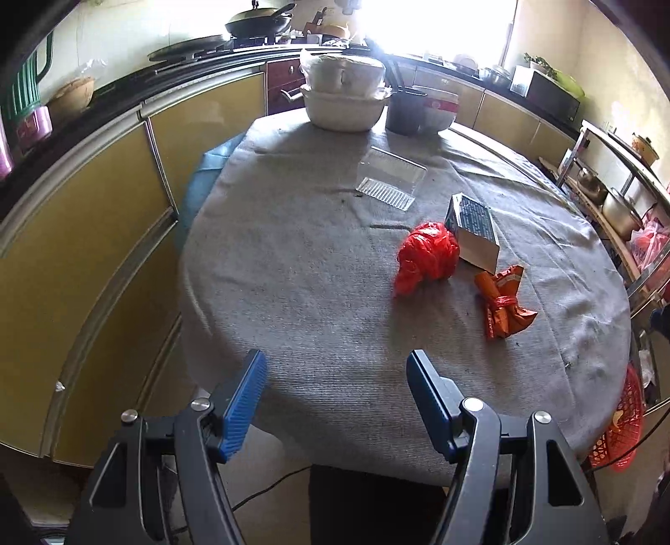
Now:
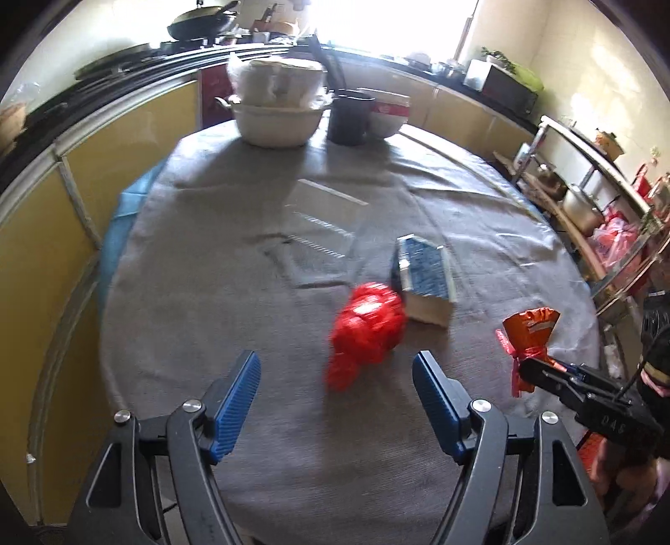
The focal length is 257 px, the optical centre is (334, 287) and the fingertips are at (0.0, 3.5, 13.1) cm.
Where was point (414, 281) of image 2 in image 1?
[465, 222]
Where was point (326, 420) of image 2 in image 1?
[389, 326]
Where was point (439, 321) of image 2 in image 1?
[485, 266]
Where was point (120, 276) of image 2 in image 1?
[206, 208]
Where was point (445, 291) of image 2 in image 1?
[491, 236]
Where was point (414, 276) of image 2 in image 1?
[465, 219]
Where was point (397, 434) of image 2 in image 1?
[449, 349]
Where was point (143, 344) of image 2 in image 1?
[224, 257]
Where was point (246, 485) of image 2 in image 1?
[311, 376]
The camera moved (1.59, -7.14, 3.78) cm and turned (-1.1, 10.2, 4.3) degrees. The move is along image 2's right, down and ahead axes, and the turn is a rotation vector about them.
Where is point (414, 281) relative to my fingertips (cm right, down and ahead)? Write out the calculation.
Match in image 1: (465, 222)
Lens distortion: too large to triangulate
Depth by eye ≈ 20.6 cm
Right of the camera ≈ 6.7 cm
Down from the camera ≈ -0.6 cm
From the fingertips = (right, down, depth) - fingertips = (6.7, -0.6, 20.6) - (0.0, 3.5, 13.1) = (6.7, -4.1, 7.5) cm
Would the fingertips close on that exact spot? no
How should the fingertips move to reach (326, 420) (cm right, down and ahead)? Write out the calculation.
Match in image 1: (389, 326)
Lens distortion: too large to triangulate
Depth by eye ≈ 17.0 cm
Right of the camera ≈ -0.6 cm
Down from the camera ≈ 9.7 cm
From the fingertips = (right, down, depth) - fingertips = (-0.6, 9.7, 17.0) - (0.0, 3.5, 13.1) = (-0.6, 6.2, 3.9) cm
Would the fingertips close on that exact spot? no
